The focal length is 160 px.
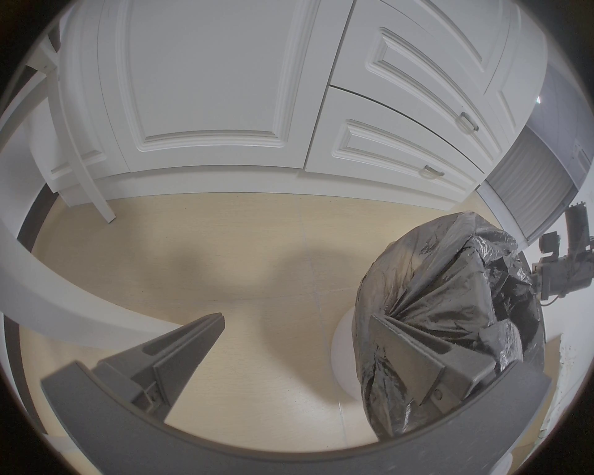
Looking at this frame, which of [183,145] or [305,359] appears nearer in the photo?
[305,359]

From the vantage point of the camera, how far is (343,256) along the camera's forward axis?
34.1 centimetres

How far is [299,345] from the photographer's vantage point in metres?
0.226

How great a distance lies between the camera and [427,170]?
0.375m

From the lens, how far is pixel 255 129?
0.821 feet

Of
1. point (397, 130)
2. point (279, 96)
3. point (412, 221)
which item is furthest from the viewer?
point (412, 221)

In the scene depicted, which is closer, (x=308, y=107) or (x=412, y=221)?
(x=308, y=107)

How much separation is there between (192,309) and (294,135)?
14.11 inches

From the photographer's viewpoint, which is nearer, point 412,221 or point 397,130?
point 397,130

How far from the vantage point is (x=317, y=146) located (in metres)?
0.298

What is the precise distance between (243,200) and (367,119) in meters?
0.323

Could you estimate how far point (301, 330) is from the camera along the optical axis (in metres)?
0.241

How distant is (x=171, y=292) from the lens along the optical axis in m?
0.227

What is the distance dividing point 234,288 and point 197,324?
0.197 meters

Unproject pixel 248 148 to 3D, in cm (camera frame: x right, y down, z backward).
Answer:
(-9.1, -17.3, -28.1)

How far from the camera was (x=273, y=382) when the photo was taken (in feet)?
0.614

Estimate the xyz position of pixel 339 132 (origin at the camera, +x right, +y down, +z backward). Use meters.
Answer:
(0.087, -0.208, -0.277)

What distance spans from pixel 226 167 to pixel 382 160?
36.5 cm

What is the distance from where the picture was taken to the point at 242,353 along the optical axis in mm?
204

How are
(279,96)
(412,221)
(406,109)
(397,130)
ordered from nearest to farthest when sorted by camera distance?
(279,96)
(406,109)
(397,130)
(412,221)

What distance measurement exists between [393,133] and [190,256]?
494 millimetres

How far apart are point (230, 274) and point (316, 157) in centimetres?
29.1

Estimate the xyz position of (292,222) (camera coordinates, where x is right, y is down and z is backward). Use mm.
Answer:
(-6, -34, -365)
